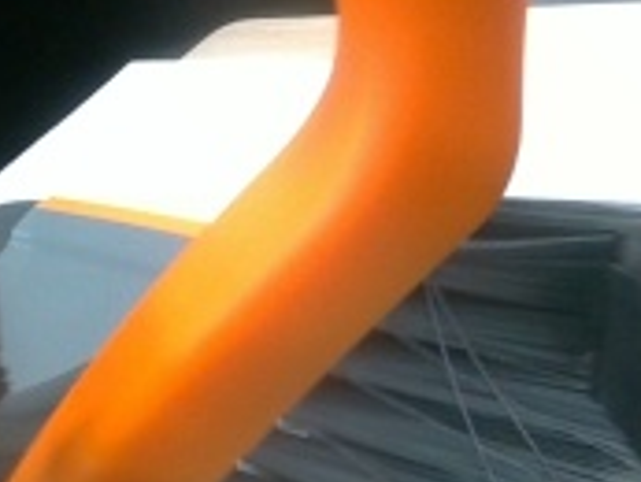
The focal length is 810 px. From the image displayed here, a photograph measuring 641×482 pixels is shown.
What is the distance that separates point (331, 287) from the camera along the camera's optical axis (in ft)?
0.234

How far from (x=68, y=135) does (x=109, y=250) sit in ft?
0.537

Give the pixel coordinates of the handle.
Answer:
(364, 183)

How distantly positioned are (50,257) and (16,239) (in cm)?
3.7

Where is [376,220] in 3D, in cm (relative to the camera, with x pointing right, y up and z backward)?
(0.5, 0.2, -7.7)

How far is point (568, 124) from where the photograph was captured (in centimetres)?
35.6

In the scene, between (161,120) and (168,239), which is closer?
(168,239)

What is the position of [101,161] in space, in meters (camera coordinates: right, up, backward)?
(-0.131, 0.048, -0.467)

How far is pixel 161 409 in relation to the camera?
2.84 inches

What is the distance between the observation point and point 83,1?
129.2 centimetres

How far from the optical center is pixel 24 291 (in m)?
0.378

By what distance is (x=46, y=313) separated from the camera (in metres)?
0.358

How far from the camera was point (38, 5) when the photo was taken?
48.52 inches

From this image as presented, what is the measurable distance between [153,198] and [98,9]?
3.326 ft

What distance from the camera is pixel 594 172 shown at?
1.067 feet

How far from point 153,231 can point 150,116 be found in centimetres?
14.0
